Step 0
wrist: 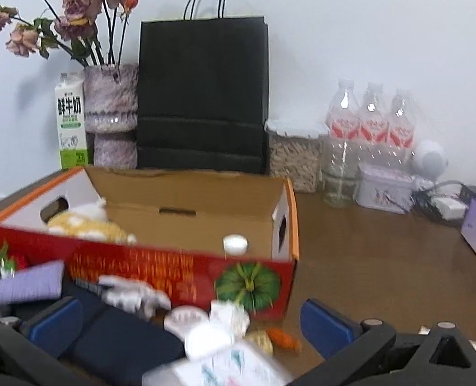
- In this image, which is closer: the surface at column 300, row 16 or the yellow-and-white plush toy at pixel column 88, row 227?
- Checking the surface at column 300, row 16 against the yellow-and-white plush toy at pixel column 88, row 227, the one with less depth is the yellow-and-white plush toy at pixel column 88, row 227.
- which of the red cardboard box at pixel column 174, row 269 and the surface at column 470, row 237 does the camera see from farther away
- Depth comparison of the red cardboard box at pixel column 174, row 269 and the surface at column 470, row 237: the farther is the surface at column 470, row 237.
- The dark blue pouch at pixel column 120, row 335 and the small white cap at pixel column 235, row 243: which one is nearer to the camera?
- The dark blue pouch at pixel column 120, row 335 and the small white cap at pixel column 235, row 243 differ in depth, and the closer of them is the dark blue pouch.
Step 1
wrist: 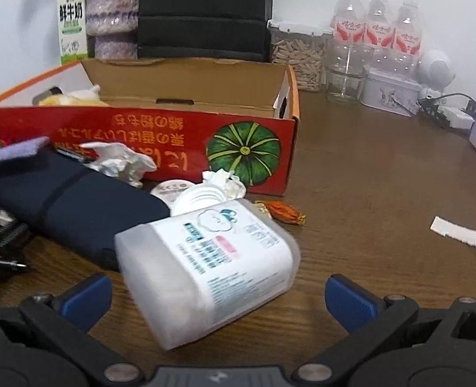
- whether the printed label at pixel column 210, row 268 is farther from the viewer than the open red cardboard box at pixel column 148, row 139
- nope
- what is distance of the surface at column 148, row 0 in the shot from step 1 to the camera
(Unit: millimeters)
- From the lens, the surface at column 148, row 0 in the shot from step 1 is about 552 mm away.
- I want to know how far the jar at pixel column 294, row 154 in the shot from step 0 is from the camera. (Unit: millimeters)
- The jar at pixel column 294, row 154 in the shot from step 0 appears at a camera distance of 629 mm.
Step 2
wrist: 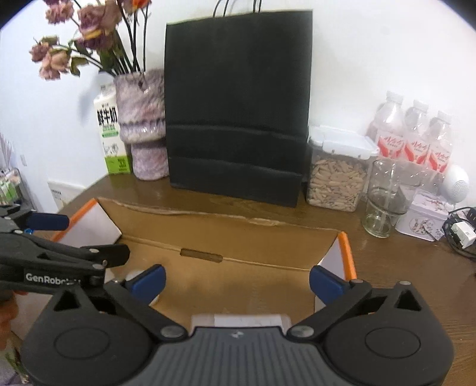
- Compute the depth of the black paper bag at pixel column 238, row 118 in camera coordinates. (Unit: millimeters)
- Measured from the camera, the black paper bag at pixel column 238, row 118 is 334 mm away.
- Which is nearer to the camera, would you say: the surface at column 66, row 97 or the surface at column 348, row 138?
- Of the surface at column 66, row 97 and the surface at column 348, row 138, the shallower in depth is the surface at column 348, row 138.
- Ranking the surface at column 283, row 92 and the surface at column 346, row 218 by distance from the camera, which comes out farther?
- In terms of distance to the camera, between the surface at column 283, row 92 and the surface at column 346, row 218 the larger belongs to the surface at column 346, row 218.
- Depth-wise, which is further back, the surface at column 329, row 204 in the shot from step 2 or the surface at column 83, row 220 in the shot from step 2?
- Of the surface at column 329, row 204 in the shot from step 2 and the surface at column 83, row 220 in the shot from step 2, the more distant from the viewpoint is the surface at column 329, row 204 in the shot from step 2.
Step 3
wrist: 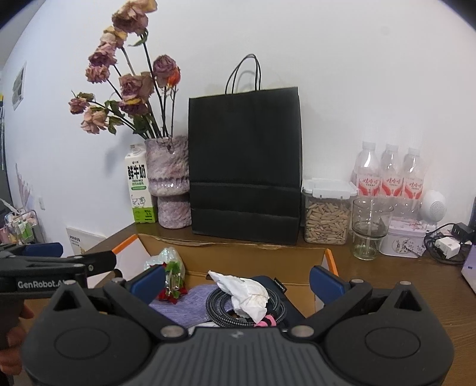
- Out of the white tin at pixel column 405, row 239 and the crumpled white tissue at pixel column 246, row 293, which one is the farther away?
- Of the white tin at pixel column 405, row 239 and the crumpled white tissue at pixel column 246, row 293, the one with the larger depth is the white tin.
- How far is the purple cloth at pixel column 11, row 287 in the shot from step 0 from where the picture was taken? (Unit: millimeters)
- The distance between the lens and the purple cloth at pixel column 11, row 287 in the shot from step 0 is 218 mm.
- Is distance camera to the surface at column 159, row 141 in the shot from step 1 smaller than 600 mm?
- yep
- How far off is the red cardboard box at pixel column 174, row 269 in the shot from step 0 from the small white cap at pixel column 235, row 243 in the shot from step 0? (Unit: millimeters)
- The direct distance between the small white cap at pixel column 235, row 243 in the shot from step 0 and the red cardboard box at pixel column 174, row 269 in the shot from step 0 works out to 153 mm.
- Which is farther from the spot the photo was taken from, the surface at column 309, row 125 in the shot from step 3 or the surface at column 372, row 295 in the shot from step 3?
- Of the surface at column 309, row 125 in the shot from step 3 and the surface at column 372, row 295 in the shot from step 3, the camera is farther from the surface at column 309, row 125 in the shot from step 3.
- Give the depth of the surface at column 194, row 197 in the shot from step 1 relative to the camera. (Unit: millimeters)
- The depth of the surface at column 194, row 197 in the shot from step 1 is 242 mm.
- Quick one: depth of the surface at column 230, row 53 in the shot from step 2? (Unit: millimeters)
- Relative to the camera, the surface at column 230, row 53 in the shot from step 2 sits at a depth of 275 mm.
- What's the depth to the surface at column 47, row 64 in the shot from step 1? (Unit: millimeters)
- The scene depth at the surface at column 47, row 64 in the shot from step 1 is 784 mm.
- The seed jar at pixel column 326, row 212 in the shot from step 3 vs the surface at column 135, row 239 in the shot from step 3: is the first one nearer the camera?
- nope
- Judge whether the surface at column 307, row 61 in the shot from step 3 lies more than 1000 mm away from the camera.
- nope
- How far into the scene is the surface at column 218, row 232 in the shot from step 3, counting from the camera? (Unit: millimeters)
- In camera coordinates, the surface at column 218, row 232 in the shot from step 3 has a depth of 525 mm.
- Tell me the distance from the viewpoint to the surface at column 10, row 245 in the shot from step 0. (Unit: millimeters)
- The surface at column 10, row 245 in the shot from step 0 appears at a camera distance of 306 mm.
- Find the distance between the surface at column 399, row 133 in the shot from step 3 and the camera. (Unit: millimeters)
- The camera is separated from the surface at column 399, row 133 in the shot from step 3 by 408 mm.
